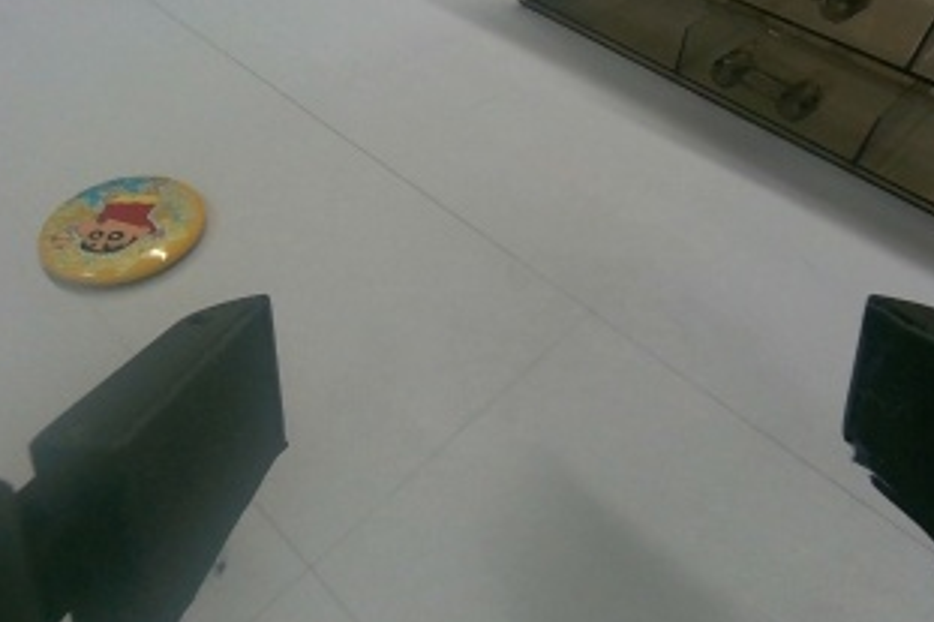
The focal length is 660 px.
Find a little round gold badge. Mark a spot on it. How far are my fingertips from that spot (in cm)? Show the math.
Where the fingertips would meet: pixel (555, 325), depth ≈ 11.2 cm
Little round gold badge: pixel (121, 232), depth ≈ 18.0 cm
Forward = object depth − fingertip depth = 18.0 − 11.2 = 6.8 cm
Right of the fingertips ≈ -11.5 cm
Down from the fingertips ≈ -2.2 cm
Total distance = √(forward² + right² + down²) = √(6.8² + (-11.5)² + (-2.2)²) = 13.5 cm
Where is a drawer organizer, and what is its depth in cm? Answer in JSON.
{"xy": [926, 49], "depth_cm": 18.1}
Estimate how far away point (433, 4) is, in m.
0.278
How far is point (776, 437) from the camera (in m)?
0.154
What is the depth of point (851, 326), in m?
0.176
